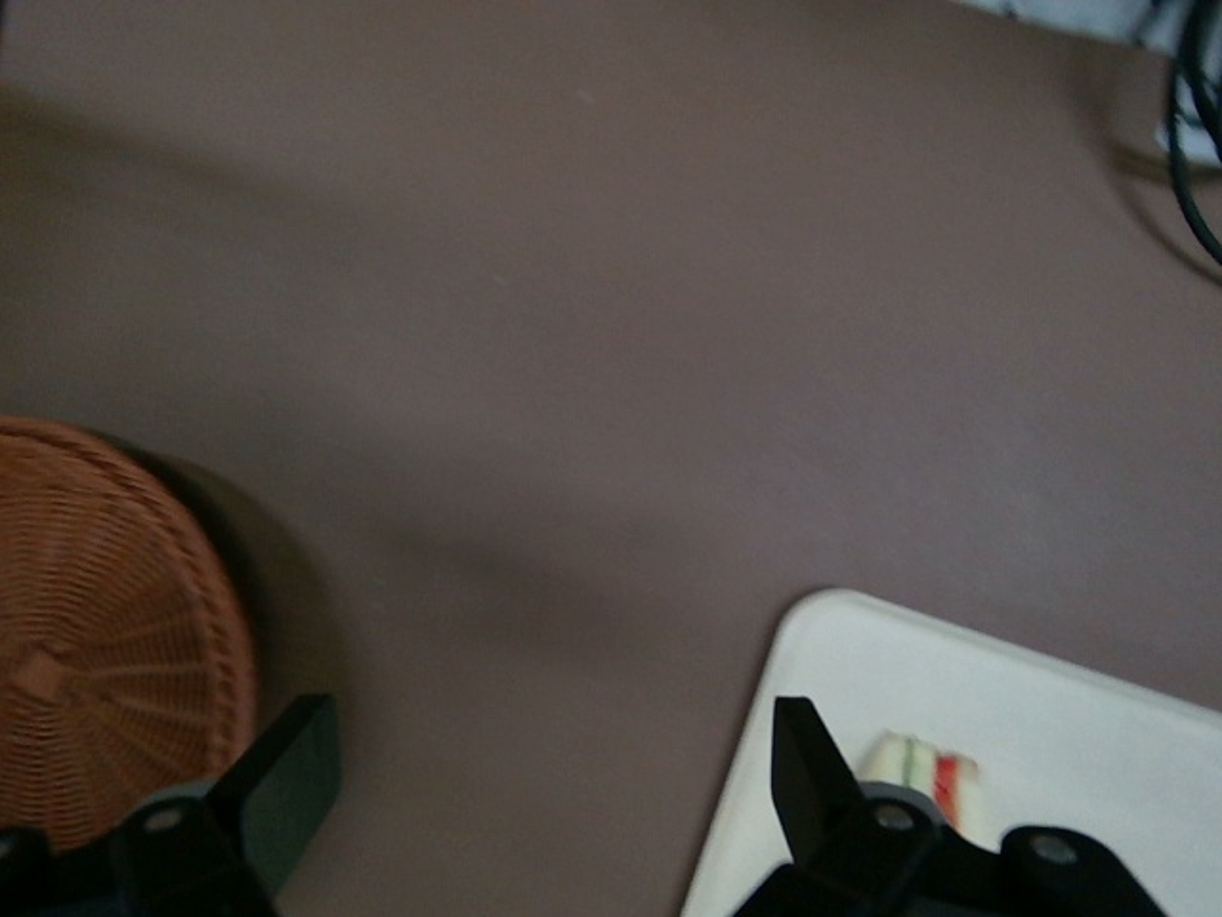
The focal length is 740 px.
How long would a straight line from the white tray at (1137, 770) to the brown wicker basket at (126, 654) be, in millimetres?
The white tray at (1137, 770) and the brown wicker basket at (126, 654) are 546 millimeters apart.
